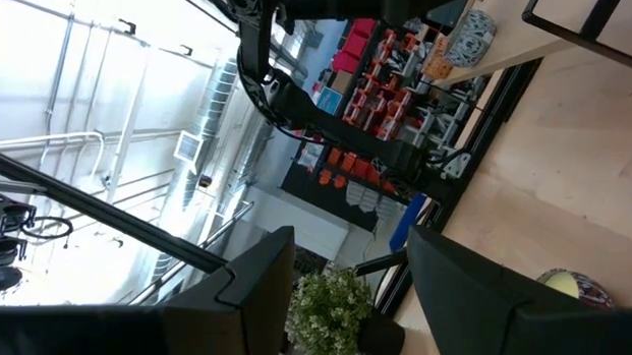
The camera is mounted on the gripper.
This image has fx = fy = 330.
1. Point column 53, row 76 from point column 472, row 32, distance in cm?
332 cm
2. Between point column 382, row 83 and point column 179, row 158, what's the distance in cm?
317 cm
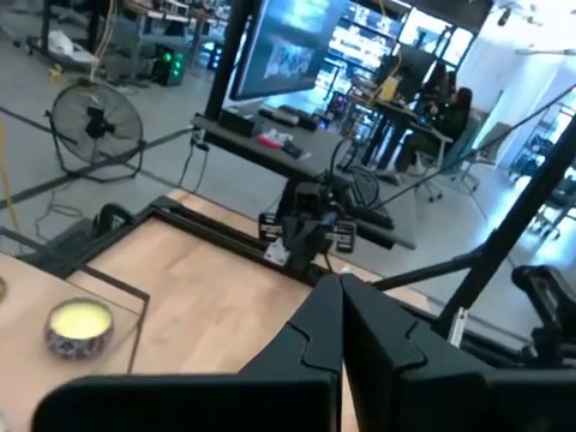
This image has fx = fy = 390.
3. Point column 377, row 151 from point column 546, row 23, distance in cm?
251 cm
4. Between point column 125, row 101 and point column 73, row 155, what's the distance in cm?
52 cm
